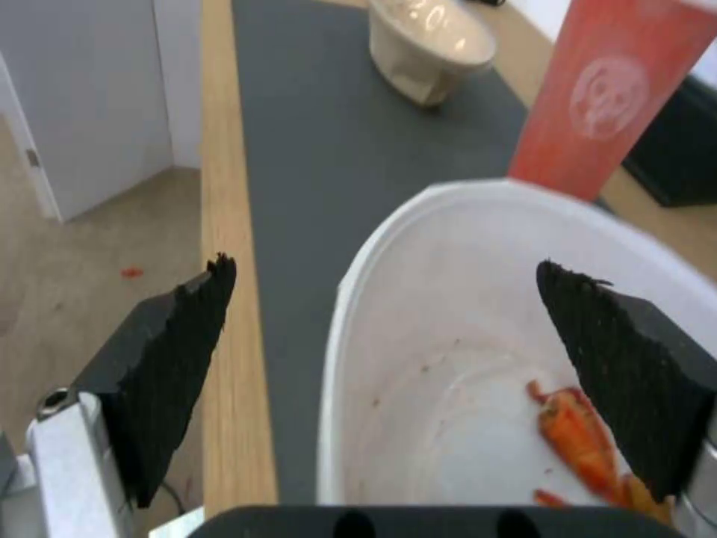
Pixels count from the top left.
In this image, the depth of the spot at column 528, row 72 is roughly 0.61 meters.
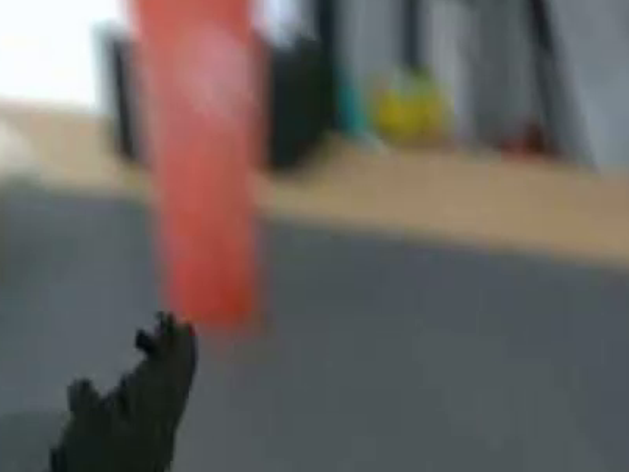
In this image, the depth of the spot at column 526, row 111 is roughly 2.84 meters.
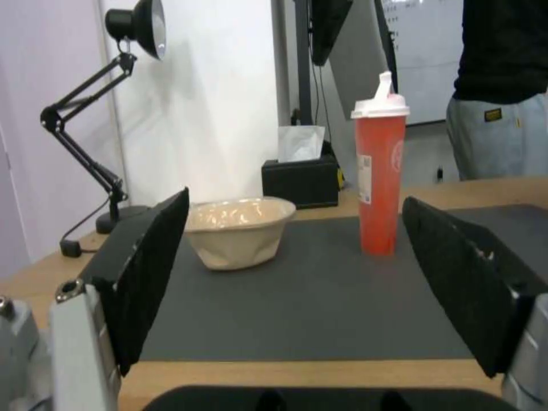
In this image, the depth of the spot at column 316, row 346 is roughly 0.30 meters.
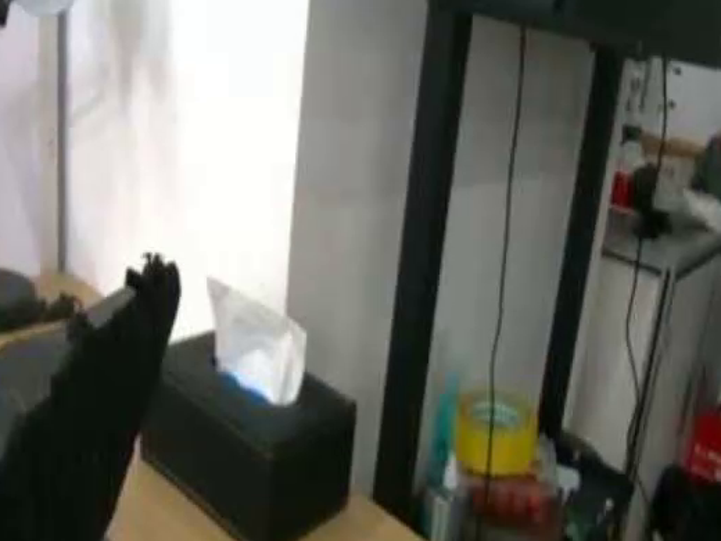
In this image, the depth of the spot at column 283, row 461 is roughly 0.63 meters.
